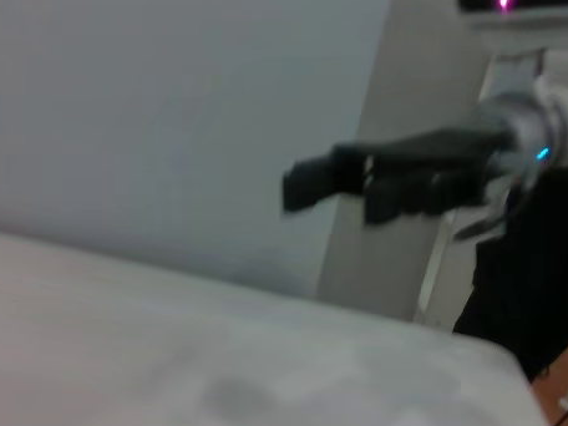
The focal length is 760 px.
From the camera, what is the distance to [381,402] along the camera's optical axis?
0.56 meters

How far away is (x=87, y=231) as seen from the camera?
28.45 inches

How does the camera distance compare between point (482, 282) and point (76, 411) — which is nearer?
point (76, 411)

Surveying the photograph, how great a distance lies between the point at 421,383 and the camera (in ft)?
1.99

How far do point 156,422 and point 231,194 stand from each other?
0.927ft

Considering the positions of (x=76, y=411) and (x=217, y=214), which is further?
(x=217, y=214)

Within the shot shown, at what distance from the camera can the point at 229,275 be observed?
2.415 ft

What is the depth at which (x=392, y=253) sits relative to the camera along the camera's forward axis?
5.675 ft

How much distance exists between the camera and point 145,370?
0.54 metres

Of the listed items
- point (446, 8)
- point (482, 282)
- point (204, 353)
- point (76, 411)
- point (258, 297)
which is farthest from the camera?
point (446, 8)

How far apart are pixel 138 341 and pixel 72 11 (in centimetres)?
30.0

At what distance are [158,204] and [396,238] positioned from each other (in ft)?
3.51

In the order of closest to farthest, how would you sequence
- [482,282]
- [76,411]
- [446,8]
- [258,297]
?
[76,411] → [258,297] → [482,282] → [446,8]

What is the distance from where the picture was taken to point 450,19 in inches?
68.34

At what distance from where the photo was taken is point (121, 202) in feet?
2.36

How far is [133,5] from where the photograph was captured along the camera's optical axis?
670 millimetres

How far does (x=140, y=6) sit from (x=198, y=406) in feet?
1.17

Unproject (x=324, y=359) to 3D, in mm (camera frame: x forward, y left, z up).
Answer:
(605, -32, -117)

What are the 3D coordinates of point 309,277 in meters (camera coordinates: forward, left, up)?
(0.747, -0.025, -0.064)

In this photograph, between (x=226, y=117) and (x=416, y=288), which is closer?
(x=226, y=117)

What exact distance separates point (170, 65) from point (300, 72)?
118mm

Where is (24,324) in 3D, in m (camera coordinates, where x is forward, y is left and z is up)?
(0.558, 0.189, -0.081)

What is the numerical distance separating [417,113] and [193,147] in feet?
3.86
